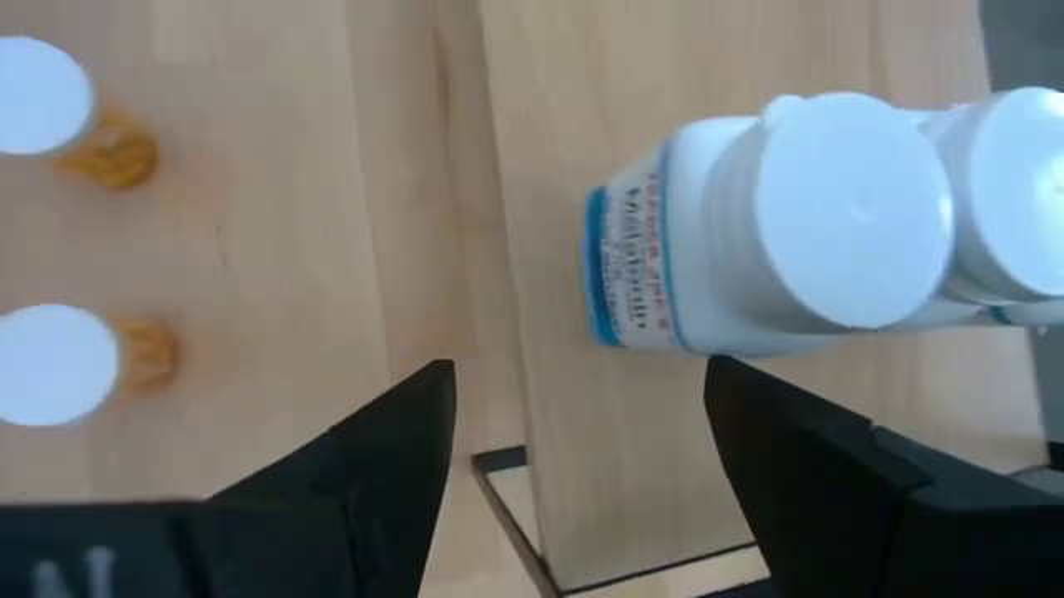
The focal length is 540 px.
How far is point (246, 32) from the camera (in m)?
0.281
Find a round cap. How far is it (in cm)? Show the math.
Pixel: (852, 183)
Endpoints: (852, 93), (852, 328)
Size in pixels = 328 - 93 = 235 px
True size: about 3.7 cm
Depth = focal length * true size / size in pixels = 540 * 3.7 / 235 = 8.5 cm
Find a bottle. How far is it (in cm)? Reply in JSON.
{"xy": [770, 231], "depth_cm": 8.2}
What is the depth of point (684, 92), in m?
0.170
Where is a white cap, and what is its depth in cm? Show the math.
Pixel: (60, 356)
Endpoints: (59, 306), (59, 422)
Size in pixels = 422 - 306 = 116 px
True size: about 4.2 cm
Depth = focal length * true size / size in pixels = 540 * 4.2 / 116 = 19.6 cm
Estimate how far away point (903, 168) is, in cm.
8.6
